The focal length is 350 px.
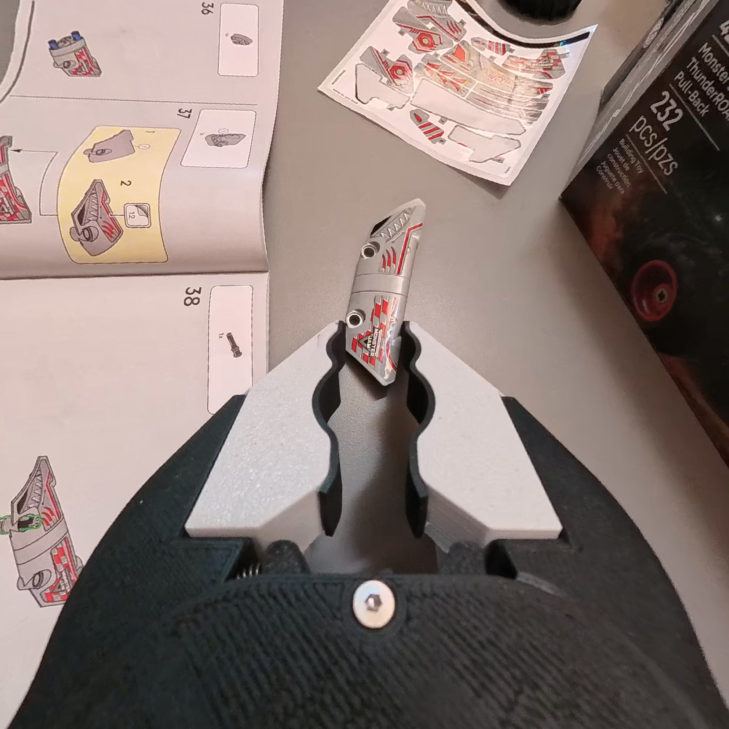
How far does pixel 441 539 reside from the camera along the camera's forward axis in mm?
75

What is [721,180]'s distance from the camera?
4.51 inches

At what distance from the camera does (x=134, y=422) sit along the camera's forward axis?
0.457ft

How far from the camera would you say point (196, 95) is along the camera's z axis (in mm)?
182

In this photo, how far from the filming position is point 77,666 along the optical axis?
49mm

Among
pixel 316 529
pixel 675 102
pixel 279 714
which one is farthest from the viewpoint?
pixel 675 102

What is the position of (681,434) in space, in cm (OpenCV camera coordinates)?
(13.8, 3.0, 15.1)

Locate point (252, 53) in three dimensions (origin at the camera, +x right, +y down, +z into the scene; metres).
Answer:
(-0.061, -0.171, 0.192)

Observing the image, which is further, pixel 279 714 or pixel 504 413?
pixel 504 413

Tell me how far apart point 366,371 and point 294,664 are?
0.112 m

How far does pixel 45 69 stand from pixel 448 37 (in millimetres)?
216

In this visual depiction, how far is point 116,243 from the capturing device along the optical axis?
0.143 m

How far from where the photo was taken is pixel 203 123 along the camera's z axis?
17.0cm

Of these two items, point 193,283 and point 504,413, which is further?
point 193,283

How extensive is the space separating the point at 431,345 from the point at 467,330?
0.051 m

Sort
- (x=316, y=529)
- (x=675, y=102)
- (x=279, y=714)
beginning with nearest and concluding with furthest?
1. (x=279, y=714)
2. (x=316, y=529)
3. (x=675, y=102)

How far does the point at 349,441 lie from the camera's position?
0.470ft

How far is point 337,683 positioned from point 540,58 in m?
0.285

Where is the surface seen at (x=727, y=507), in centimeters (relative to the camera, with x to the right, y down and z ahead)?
(15.1, 5.9, 14.4)

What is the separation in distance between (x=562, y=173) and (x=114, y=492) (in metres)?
0.252

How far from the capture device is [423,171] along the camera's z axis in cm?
18.0

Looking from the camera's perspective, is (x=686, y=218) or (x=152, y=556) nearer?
(x=152, y=556)

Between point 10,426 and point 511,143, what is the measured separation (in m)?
0.256
